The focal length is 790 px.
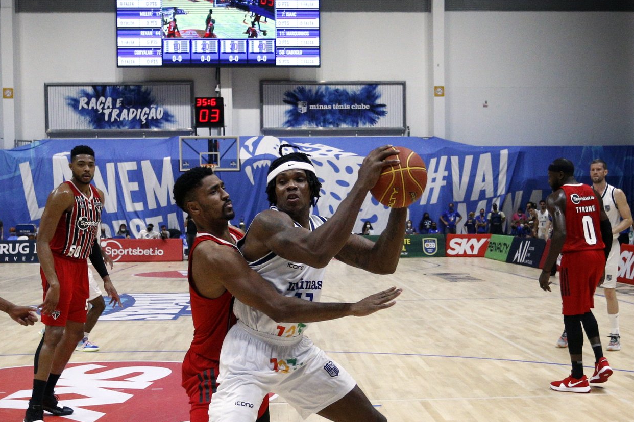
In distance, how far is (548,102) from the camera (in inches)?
1148

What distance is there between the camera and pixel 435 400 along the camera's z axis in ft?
21.4

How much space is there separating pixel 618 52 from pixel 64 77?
20039 millimetres

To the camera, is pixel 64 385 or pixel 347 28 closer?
pixel 64 385

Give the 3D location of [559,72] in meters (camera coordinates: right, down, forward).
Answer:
(8.90, -5.07, 29.17)

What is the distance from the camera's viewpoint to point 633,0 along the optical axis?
2905 centimetres

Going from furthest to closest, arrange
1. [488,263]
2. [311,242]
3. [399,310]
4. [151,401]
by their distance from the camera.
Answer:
[488,263] → [399,310] → [151,401] → [311,242]

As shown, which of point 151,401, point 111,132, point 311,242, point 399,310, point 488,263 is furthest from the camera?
point 111,132

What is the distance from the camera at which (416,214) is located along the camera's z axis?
2837 cm

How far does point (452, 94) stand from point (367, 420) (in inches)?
1038

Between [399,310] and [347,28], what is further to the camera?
[347,28]

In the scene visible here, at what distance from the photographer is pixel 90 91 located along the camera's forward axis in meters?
28.2

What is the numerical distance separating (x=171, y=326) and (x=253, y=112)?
18224 millimetres

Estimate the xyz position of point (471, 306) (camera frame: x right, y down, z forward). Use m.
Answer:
(2.55, 1.58, 12.85)

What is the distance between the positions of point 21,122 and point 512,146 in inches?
694

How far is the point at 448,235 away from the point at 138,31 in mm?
12423

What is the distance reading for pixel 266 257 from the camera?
3.27m

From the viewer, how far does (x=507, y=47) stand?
1140 inches

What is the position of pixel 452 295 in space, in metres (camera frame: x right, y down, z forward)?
(2.51, 1.58, 14.45)

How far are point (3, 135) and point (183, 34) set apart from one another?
750 cm

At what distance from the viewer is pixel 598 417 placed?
5885mm

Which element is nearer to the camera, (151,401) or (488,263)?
(151,401)

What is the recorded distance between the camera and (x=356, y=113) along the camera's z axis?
93.4ft
